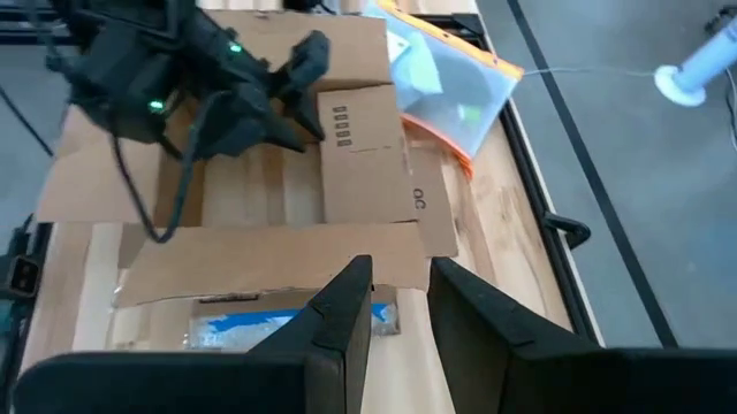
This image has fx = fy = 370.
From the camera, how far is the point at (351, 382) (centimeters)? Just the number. 6.6
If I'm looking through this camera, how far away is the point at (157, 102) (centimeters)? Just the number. 28.9
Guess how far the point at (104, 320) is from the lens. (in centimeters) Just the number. 47.1
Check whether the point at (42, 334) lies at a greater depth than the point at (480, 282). yes
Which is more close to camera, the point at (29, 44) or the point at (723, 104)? point at (29, 44)
